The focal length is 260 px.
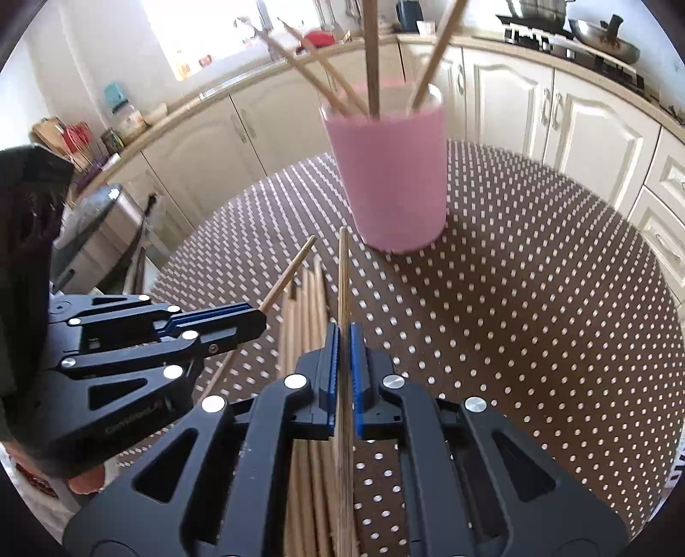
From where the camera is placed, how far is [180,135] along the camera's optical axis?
851mm

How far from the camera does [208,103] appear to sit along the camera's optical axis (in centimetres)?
82.7

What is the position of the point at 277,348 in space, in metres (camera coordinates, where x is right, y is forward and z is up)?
(-0.048, 0.184, -0.062)

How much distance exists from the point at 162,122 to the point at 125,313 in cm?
126.7

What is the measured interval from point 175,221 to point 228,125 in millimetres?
515

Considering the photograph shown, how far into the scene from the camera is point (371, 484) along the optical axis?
0.373ft

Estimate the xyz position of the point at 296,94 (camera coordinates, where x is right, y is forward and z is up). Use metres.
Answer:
(-0.209, 0.986, 0.757)

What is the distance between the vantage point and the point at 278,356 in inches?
7.11

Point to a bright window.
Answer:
[205,30]

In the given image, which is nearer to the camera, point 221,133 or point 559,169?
point 559,169

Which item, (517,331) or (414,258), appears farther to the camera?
(414,258)

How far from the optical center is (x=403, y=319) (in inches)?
7.03

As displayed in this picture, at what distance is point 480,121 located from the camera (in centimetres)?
94.3

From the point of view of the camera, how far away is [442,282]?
188 mm

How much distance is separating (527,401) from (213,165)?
1.246 metres

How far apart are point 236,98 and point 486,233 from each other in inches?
43.32

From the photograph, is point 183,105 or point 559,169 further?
point 183,105

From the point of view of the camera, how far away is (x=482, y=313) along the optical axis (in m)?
0.164
